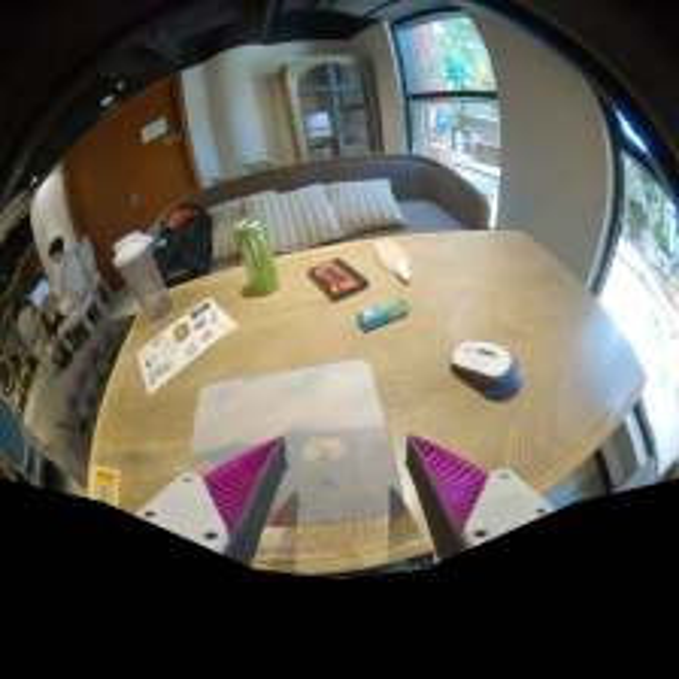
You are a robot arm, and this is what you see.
**How far is it from the green bottle near [256, 259] over to pixel [474, 143], in cm?**
164.4

**Where in the image do you see the pale grey square mat, and how far from the camera (in cm)?**
[292, 419], 29.7 cm

**Range to the printed sheet near [183, 341], in cm?**
42.3

**I'd like the distance from the camera to pixel [122, 386]. Measure in cm.**
36.1

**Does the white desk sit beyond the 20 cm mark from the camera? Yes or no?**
not visible

**At which pixel can you see a white cup, and how far away, in cm?**
[140, 274], 41.6 cm

